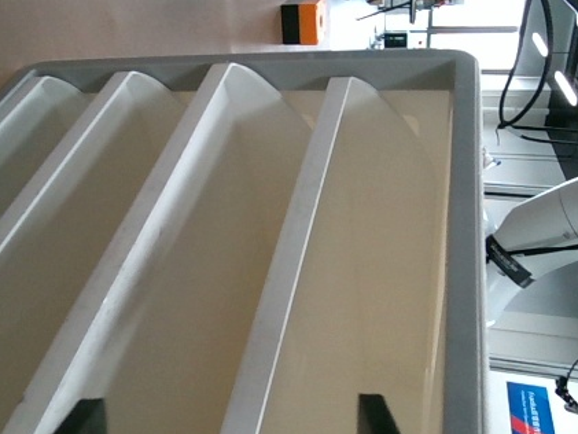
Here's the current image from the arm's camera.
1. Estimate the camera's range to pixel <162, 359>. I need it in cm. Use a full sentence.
In camera coordinates, pixel <162, 359> has a depth of 20.4 centimetres.
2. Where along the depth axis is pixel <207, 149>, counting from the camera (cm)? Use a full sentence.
From the viewpoint of this photo, pixel <207, 149> is 27.0 centimetres away.
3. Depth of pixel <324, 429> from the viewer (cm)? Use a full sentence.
The depth of pixel <324, 429> is 18.4 centimetres.
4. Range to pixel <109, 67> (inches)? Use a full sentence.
The distance from the camera to pixel <109, 67> is 12.9 inches.
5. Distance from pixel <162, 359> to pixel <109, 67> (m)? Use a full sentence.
The estimated distance from pixel <162, 359> to pixel <109, 67> is 0.203 metres.
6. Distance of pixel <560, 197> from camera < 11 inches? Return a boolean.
false
